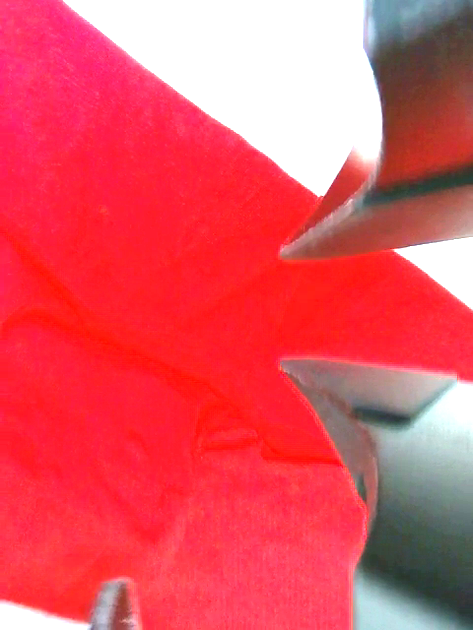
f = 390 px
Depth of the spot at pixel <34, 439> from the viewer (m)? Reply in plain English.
Seen from the camera, the spot at pixel <34, 439> lies at a depth of 0.142 m.

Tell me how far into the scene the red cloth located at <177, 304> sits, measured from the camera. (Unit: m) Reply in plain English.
The picture puts the red cloth located at <177, 304> at a depth of 0.149 m.

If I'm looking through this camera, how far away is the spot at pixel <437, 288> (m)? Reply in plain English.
The camera sees the spot at pixel <437, 288> at a depth of 0.172 m.

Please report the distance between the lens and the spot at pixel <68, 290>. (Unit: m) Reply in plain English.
Looking through the camera, the spot at pixel <68, 290> is about 0.138 m away.

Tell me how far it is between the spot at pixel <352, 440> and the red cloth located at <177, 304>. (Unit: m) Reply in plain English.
Going straight from the spot at pixel <352, 440> to the red cloth located at <177, 304> covers 0.089 m.

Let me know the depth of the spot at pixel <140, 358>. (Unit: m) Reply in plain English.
From where the picture was taken, the spot at pixel <140, 358> is about 0.149 m away.

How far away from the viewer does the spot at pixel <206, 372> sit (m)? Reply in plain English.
The spot at pixel <206, 372> is at a depth of 0.156 m.

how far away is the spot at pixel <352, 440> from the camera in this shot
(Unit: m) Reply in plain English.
In this image, the depth of the spot at pixel <352, 440> is roughly 0.080 m.

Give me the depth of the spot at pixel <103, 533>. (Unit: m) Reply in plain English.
Relative to the camera, the spot at pixel <103, 533> sits at a depth of 0.154 m.

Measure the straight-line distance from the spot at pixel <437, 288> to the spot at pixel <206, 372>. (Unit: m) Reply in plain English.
A straight line from the spot at pixel <437, 288> to the spot at pixel <206, 372> would be 0.108 m long.

